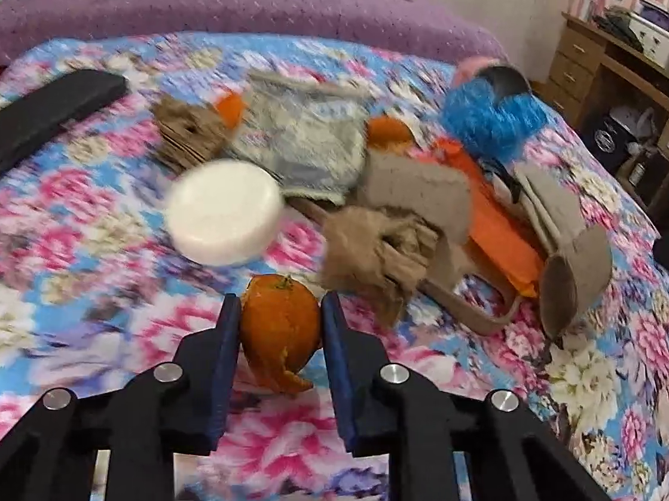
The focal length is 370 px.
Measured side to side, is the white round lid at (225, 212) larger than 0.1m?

No

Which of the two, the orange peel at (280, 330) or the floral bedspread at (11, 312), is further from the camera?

The floral bedspread is farther.

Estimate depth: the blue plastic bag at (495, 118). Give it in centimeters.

The blue plastic bag at (495, 118) sits about 24.8cm away.

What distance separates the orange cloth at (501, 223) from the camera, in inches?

Depth: 8.1in.

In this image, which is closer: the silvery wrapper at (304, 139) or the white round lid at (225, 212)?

Closer: the white round lid

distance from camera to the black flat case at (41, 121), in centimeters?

Looks like 23.2cm.

